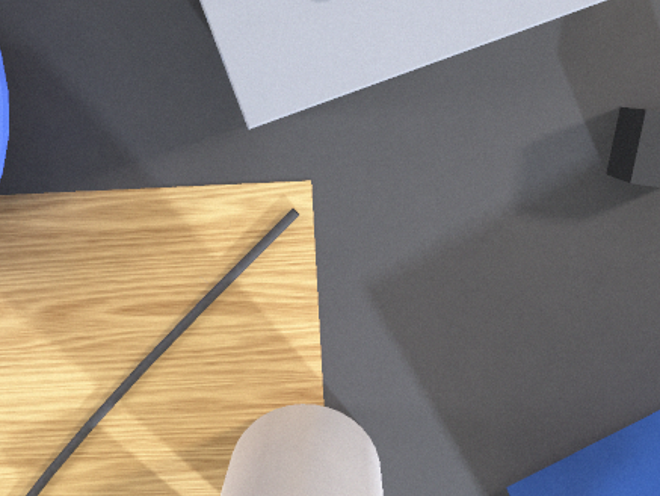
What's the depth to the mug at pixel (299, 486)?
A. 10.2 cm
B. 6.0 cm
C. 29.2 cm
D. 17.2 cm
C
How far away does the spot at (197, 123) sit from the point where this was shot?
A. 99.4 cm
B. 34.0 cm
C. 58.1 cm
B
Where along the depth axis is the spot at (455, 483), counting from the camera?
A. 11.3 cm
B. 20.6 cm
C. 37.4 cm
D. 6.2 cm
C
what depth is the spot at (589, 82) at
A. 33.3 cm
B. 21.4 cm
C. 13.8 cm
A
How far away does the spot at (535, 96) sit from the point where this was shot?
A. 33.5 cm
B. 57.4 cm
A
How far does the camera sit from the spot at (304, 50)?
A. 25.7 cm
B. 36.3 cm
A
